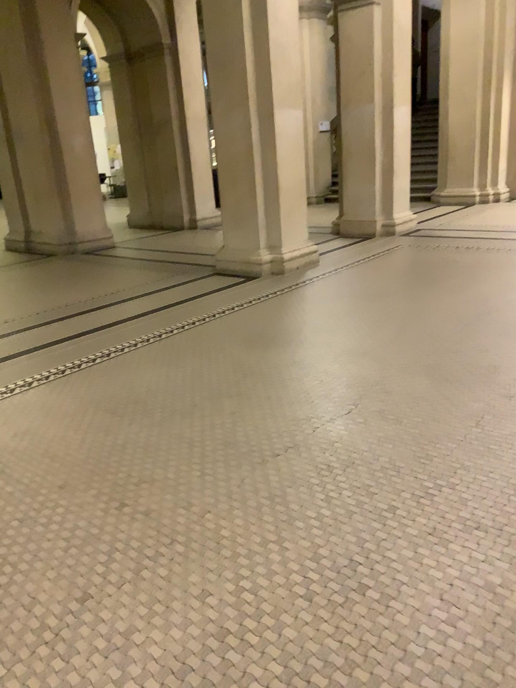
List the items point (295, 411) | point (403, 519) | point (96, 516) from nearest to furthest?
point (403, 519), point (96, 516), point (295, 411)

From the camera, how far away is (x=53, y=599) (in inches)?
73.6

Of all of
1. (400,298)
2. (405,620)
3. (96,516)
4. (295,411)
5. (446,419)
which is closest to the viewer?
(405,620)

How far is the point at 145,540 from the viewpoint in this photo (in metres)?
2.12

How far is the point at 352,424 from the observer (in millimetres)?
2873

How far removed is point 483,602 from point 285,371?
2.05 m

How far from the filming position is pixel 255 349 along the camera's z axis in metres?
4.05

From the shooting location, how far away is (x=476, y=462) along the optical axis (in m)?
2.45

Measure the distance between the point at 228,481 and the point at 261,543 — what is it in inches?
17.8

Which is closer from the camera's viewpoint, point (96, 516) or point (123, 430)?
point (96, 516)

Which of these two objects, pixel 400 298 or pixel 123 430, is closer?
pixel 123 430

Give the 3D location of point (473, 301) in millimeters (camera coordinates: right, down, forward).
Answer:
(1793, -294, 4746)

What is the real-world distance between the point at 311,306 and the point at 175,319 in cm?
119

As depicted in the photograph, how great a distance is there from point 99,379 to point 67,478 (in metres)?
1.24

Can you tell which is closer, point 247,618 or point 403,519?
point 247,618

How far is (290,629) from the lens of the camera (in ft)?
5.52

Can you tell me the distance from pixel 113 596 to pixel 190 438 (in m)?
1.08

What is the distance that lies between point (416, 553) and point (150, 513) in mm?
1023

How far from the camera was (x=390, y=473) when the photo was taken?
2426 mm

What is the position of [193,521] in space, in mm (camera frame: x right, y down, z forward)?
(-245, 715, 2213)

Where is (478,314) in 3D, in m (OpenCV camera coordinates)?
(1.71, -0.17, 4.41)

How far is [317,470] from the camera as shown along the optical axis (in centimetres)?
249

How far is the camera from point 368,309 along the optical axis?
4.78 metres
